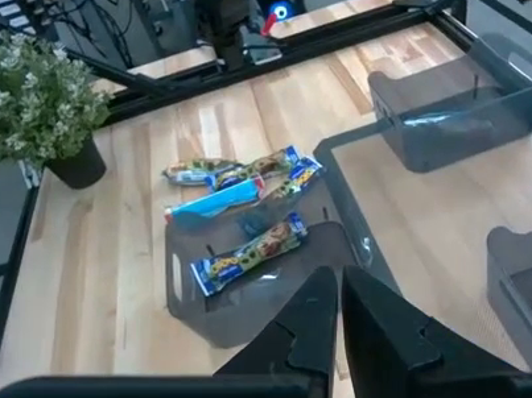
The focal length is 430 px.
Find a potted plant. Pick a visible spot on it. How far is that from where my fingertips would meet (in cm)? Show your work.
Where the fingertips would meet: pixel (346, 286), depth ~ 10.9 cm
Potted plant: pixel (24, 103), depth ~ 51.0 cm
Ahead = object depth - fingertip depth = 51.0 - 10.9 = 40.1 cm
Right of the fingertips ~ -34.6 cm
Down from the fingertips ~ -15.0 cm
Distance = sqrt(ahead**2 + right**2 + down**2) = sqrt(40.1**2 + (-34.6)**2 + (-15.0)**2) = 55.0 cm
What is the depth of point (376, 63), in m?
0.724
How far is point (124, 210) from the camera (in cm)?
60.7
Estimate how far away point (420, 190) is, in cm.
52.5
